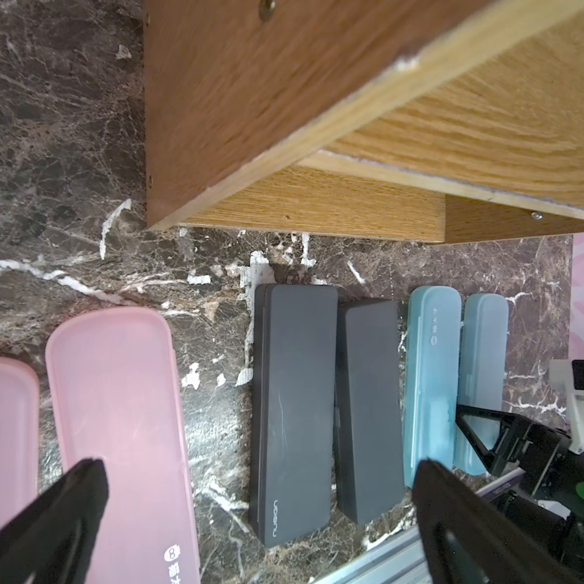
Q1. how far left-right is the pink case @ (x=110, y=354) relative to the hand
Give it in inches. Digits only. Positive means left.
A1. 4

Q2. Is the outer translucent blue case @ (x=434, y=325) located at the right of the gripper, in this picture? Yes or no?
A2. Yes

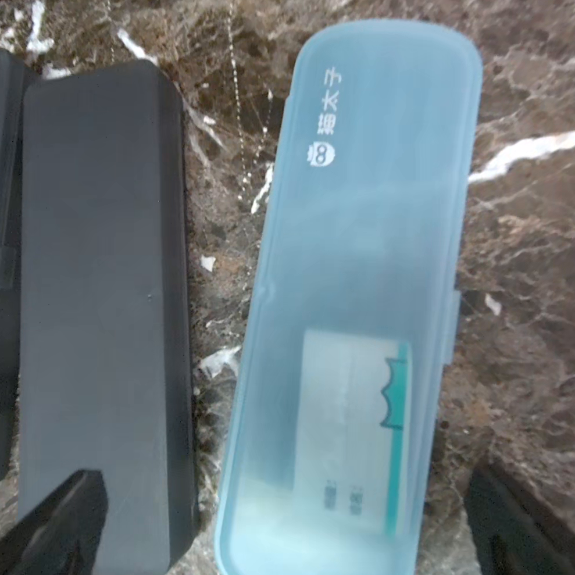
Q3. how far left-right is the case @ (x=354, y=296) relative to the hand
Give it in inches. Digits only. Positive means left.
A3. -1

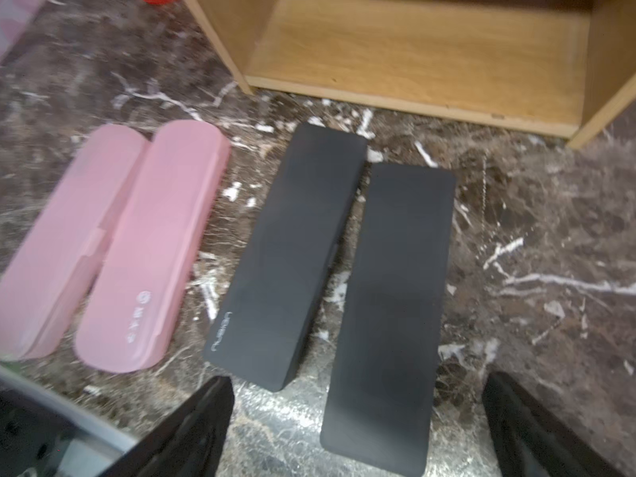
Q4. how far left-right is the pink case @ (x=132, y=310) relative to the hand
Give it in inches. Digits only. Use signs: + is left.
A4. 7

